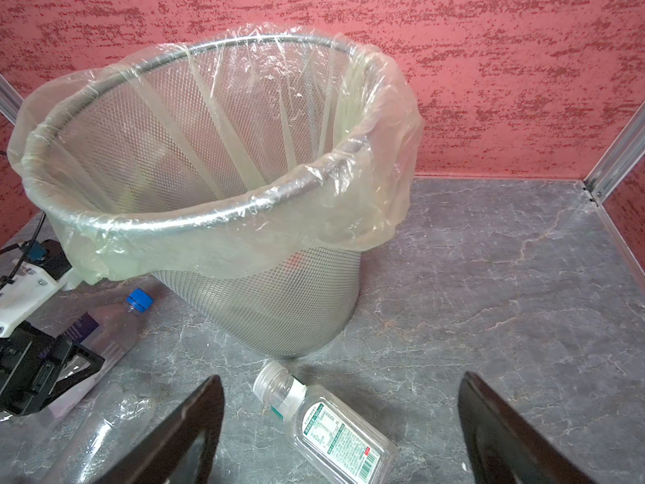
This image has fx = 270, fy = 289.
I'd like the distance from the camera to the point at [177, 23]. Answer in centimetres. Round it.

It's about 44 centimetres away.

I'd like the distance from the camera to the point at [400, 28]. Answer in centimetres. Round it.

It's about 38 centimetres away.

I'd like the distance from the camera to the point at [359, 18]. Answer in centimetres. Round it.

It's about 38 centimetres away.

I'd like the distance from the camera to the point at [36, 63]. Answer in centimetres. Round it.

It's about 54 centimetres away.

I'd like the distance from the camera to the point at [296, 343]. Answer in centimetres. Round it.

It's about 33 centimetres away.

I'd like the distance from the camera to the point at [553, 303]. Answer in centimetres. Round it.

It's about 36 centimetres away.

